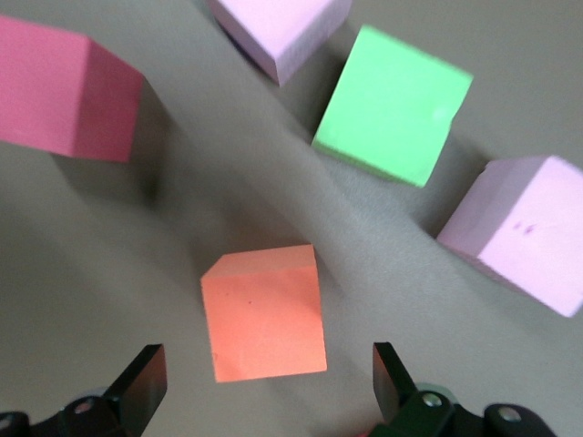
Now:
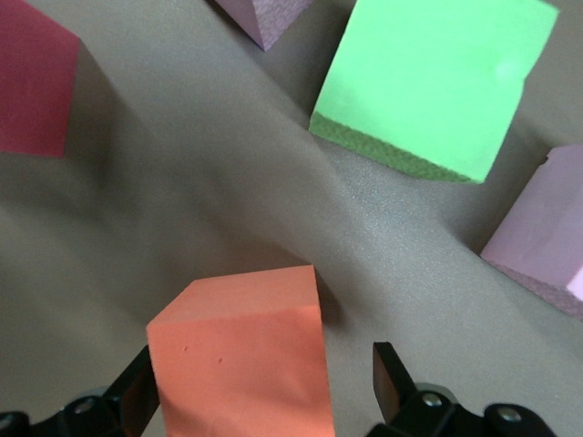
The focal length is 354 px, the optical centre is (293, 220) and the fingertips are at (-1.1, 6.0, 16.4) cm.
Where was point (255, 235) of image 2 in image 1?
[270, 221]
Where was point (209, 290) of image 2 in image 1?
[239, 259]
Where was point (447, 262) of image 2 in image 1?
[412, 244]
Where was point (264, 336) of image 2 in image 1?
[280, 285]
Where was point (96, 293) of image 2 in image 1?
[148, 263]
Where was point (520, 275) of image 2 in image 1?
[460, 252]
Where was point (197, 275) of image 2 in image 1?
[226, 250]
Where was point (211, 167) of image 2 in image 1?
[239, 170]
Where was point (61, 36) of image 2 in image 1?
[129, 73]
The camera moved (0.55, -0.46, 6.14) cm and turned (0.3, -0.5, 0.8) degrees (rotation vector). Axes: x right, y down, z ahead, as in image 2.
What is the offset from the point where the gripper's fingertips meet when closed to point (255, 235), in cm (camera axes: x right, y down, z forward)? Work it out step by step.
In image 1: (270, 221)
Lens distortion: small
With the camera's turn undone = (270, 221) rotated by (-0.3, 0.5, -0.8) degrees = (273, 223)
Disparity in x = 273 − 255 = 18 px
Pixels from centre = 273 − 293 = -20 px
Depth = (focal length × move right − pixels from centre × move ahead) ÷ disparity = (354 × 0.55 − (-20) × 6.14) ÷ 18 = (194.7 − (-122.8)) ÷ 18 = 317.5 ÷ 18 = 17.6 cm
Right of the camera = (x − centre x) × depth ÷ focal length = (255 − 293) × 17.6 ÷ 354 = -1.9 cm
Down from the camera = (y − centre y) × depth ÷ focal length = (235 − 220) × 17.6 ÷ 354 = 0.7 cm
From the fingertips = (right, down, depth) − fingertips = (-1.9, 0.7, 17.6) − (-1.1, 6.0, 16.4) = (-0.8, -5.3, 1.2) cm
Between the fingers? no
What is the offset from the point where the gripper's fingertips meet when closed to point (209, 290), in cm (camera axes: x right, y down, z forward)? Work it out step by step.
In image 1: (239, 259)
Lens distortion: small
With the camera's turn undone = (239, 259) rotated by (-0.3, 0.5, -0.8) degrees = (243, 262)
Disparity in x = 243 − 209 = 34 px
Pixels from centre = 243 − 293 = -50 px
Depth = (focal length × move right − pixels from centre × move ahead) ÷ disparity = (354 × 0.55 − (-50) × 6.14) ÷ 34 = (194.7 − (-307)) ÷ 34 = 501.7 ÷ 34 = 14.8 cm
Right of the camera = (x − centre x) × depth ÷ focal length = (209 − 293) × 14.8 ÷ 354 = -3.5 cm
Down from the camera = (y − centre y) × depth ÷ focal length = (290 − 220) × 14.8 ÷ 354 = 2.9 cm
From the fingertips = (right, down, depth) − fingertips = (-3.5, 2.9, 14.8) − (-1.1, 6.0, 16.4) = (-2.4, -3.1, -1.6) cm
Between the fingers? no
